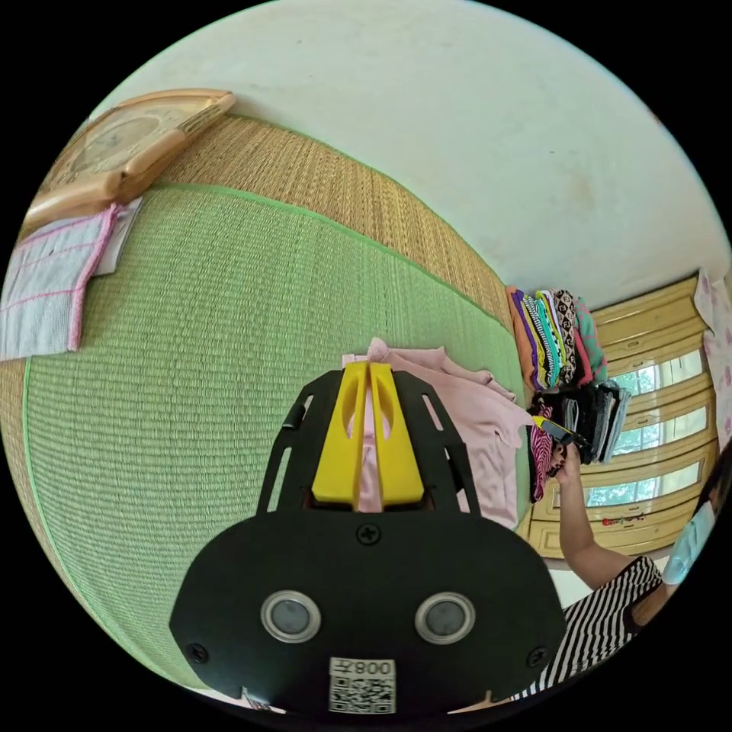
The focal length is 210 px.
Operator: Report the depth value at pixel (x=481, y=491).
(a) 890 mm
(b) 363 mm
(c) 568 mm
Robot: b
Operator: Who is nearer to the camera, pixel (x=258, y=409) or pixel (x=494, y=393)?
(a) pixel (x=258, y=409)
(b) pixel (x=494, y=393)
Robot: a
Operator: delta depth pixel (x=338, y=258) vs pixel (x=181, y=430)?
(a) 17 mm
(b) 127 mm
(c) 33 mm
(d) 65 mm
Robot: b
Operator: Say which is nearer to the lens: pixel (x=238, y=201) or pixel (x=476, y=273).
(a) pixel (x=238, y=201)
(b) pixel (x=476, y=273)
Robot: a
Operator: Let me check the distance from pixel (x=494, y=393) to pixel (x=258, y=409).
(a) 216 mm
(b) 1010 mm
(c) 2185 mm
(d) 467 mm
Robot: d
